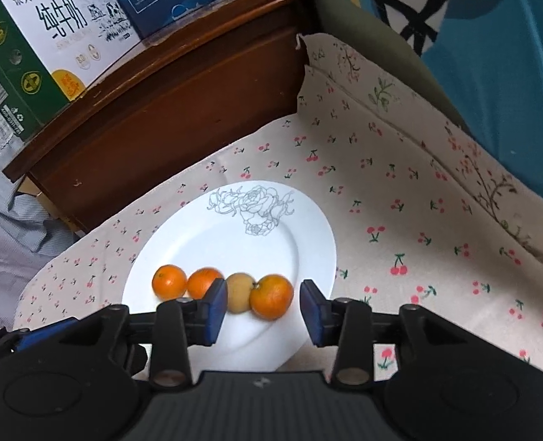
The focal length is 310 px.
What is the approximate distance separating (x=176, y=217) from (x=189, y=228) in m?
0.024

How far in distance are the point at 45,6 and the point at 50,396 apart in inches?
18.17

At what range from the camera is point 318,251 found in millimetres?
229

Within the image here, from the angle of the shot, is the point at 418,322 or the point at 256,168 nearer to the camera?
the point at 418,322

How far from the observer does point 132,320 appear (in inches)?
3.42

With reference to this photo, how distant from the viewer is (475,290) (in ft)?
0.543

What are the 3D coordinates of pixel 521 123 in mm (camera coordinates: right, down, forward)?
(112, -42, 101)

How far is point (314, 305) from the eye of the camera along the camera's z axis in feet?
0.352

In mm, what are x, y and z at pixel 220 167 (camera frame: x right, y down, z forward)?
(-62, -64, 367)

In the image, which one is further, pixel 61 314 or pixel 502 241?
pixel 61 314

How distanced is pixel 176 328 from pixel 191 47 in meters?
0.309

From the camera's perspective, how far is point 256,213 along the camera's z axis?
0.949 ft

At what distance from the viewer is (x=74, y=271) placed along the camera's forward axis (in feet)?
1.213

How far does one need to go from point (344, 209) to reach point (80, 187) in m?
0.370

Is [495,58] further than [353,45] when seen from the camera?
No

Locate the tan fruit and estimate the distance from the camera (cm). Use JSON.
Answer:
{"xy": [239, 292], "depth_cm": 21.8}

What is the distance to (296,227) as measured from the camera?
25.5cm

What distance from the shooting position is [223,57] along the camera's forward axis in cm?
31.9
